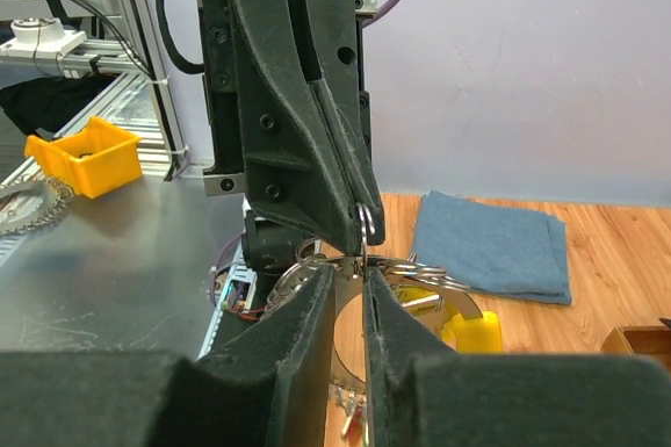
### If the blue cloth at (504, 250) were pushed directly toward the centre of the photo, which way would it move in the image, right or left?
Left.

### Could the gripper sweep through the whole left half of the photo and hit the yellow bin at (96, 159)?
Yes.

